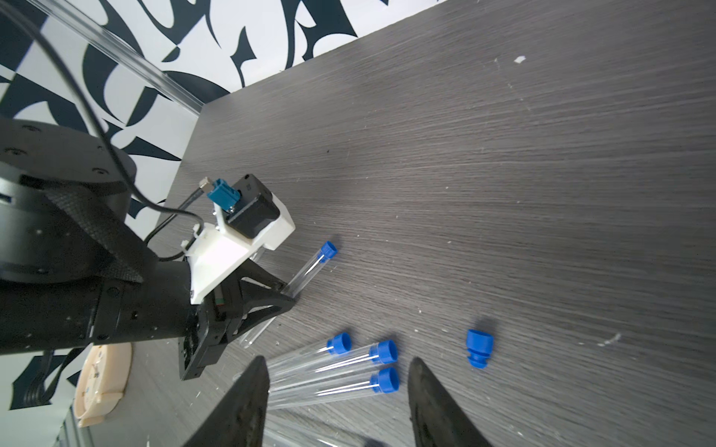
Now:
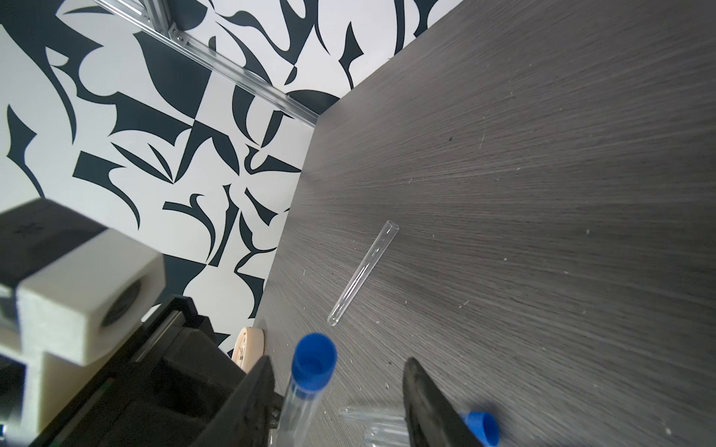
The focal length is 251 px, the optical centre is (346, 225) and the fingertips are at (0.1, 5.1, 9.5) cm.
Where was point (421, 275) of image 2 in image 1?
[305, 253]
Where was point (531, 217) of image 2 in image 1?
[372, 209]
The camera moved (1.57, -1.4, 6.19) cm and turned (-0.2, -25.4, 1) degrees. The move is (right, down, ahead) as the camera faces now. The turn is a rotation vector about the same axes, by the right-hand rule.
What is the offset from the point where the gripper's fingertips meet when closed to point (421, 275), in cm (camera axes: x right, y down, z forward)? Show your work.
Match in image 1: (305, 253)
Lens distortion: small
With the camera's turn undone = (305, 253) rotated by (0.2, 25.4, -1) degrees = (419, 253)
Disparity in y = 253 - 275 = -22 px
Pixels from centre = 253 - 225 = 28 px
Depth = (focal length · move down - pixels from centre · move ahead) / disparity = (251 · (-1.4) - 28 · 6.19) / (-22) = (-351.4 - 173.32) / (-22) = -524.72 / (-22) = 23.9 cm
Right of the camera ≈ 7.2 cm
Down from the camera ≈ 4.4 cm
From the fingertips = (right, down, depth) - fingertips = (7.2, 4.4, 23.9) - (0.1, 5.1, 9.5) = (7.1, -0.7, 14.4) cm
If I closed now, would that point be between the fingertips? no
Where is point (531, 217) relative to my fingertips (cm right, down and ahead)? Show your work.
Match in image 1: (372, 209)
Lens distortion: small
With the camera's turn undone = (372, 209) rotated by (0.2, 25.4, -1) degrees = (498, 204)
Disparity in x = 498 - 531 = -33 px
Pixels from centre = 498 - 346 = 152 px
Depth = (focal length · move right - pixels from centre · move ahead) / disparity = (251 · 1.57 - 152 · 6.19) / (-33) = (394.07 - 940.88) / (-33) = -546.81 / (-33) = 16.6 cm
Right of the camera ≈ 12.4 cm
Down from the camera ≈ -0.5 cm
From the fingertips = (right, down, depth) - fingertips = (12.4, -0.5, 16.6) - (0.1, 5.1, 9.5) = (12.3, -5.6, 7.1) cm
If I closed now, would that point be between the fingertips? no
